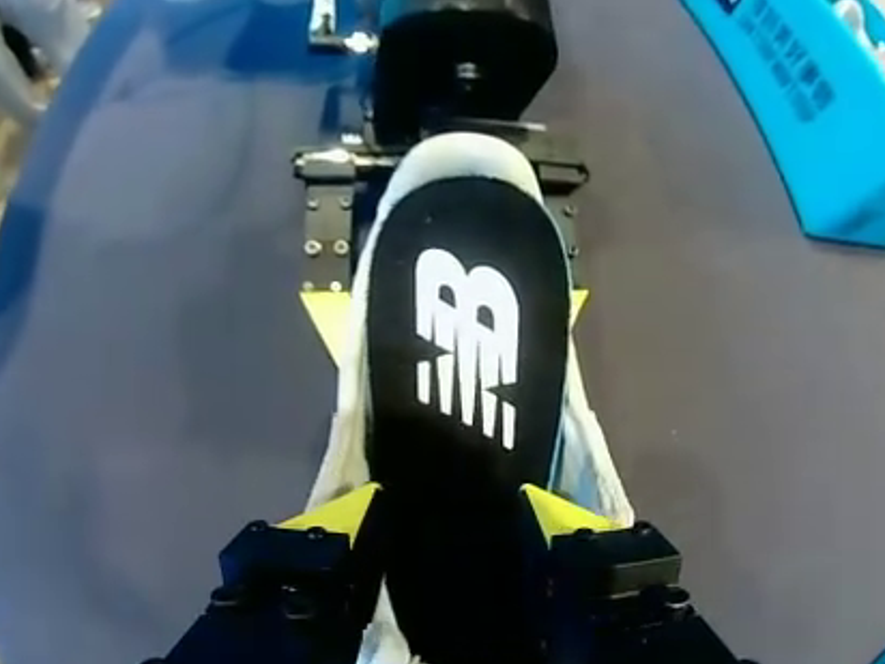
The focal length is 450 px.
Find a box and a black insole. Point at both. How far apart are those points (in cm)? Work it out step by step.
Box: at (817, 121), depth: about 24.3 cm
Black insole: at (469, 310), depth: about 12.5 cm
Offset across the image: about 32.3 cm
Depth offset = 24.3 - 12.5 = 11.8 cm
Straight-line distance = sqrt(offset across the image^2 + depth offset^2) = sqrt(32.3^2 + 11.8^2) = 34.4 cm
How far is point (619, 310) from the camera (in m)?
0.241
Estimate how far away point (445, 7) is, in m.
0.118
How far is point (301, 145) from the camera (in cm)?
25.1
